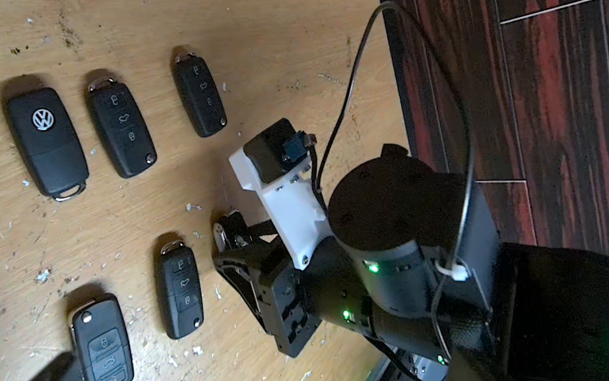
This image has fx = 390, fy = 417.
estimated depth of the spot at pixel (x=266, y=162): 27.0 cm
camera-to-spot at pixel (x=368, y=311) distance: 26.0 cm
lens-to-spot at pixel (x=174, y=317) distance: 31.5 cm
farther from viewpoint the spot at pixel (x=17, y=57) vs the spot at pixel (x=85, y=87): the spot at pixel (x=85, y=87)
